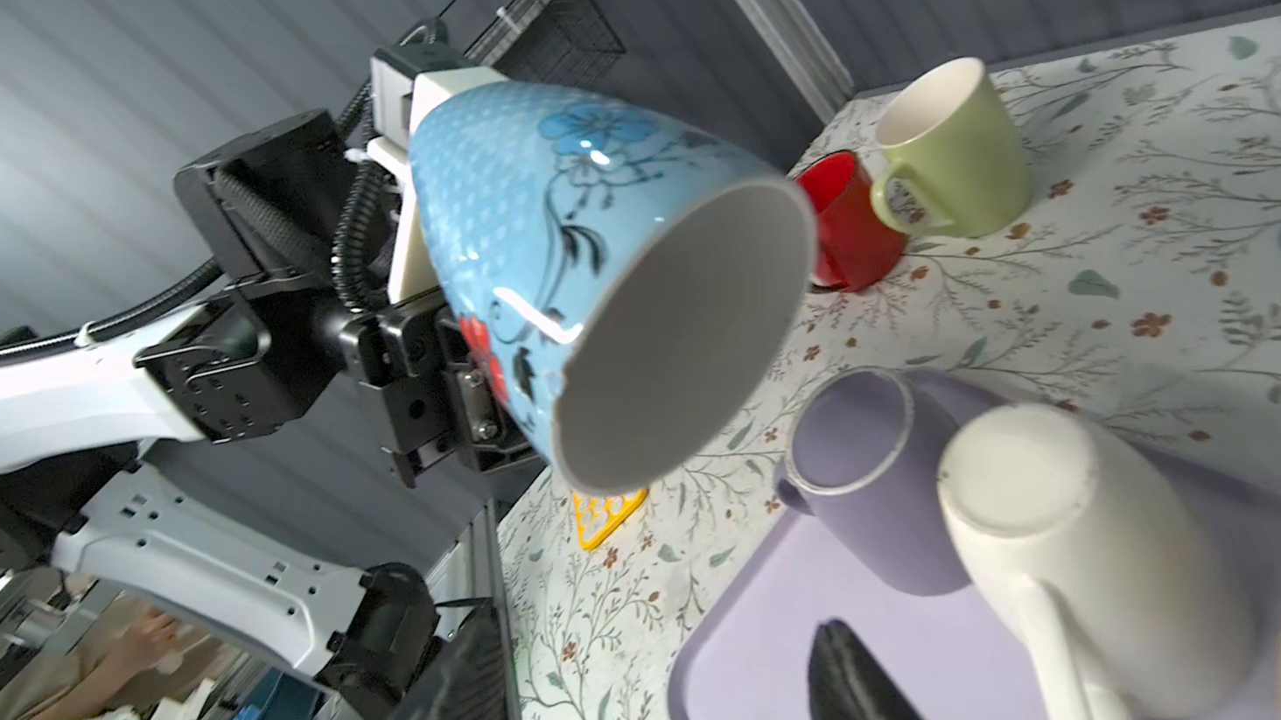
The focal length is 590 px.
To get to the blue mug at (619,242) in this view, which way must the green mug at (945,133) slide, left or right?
Left.
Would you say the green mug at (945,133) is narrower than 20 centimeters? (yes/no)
Yes.
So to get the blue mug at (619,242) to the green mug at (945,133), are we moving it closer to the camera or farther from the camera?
Farther.
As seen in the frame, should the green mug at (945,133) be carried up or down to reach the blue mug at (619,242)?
Down.
